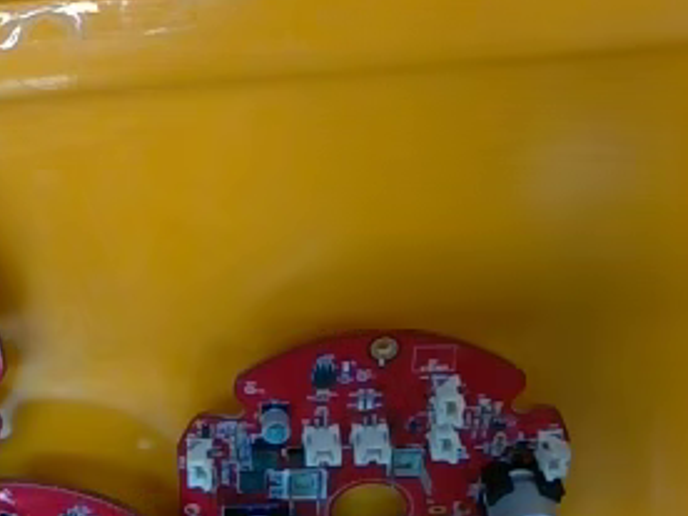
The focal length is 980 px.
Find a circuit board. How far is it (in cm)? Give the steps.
Position in the image: (295, 437)
Endpoints: (180, 471), (567, 471)
Apparent size = 567 - 180 = 387 px
Physical size ≈ 9.0 cm
Distance from the camera = focal length · physical size / apparent size = 980 · 9.0 / 387 = 22.8 cm
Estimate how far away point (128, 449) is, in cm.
24.0
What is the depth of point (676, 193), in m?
0.22
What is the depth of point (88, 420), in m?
0.24
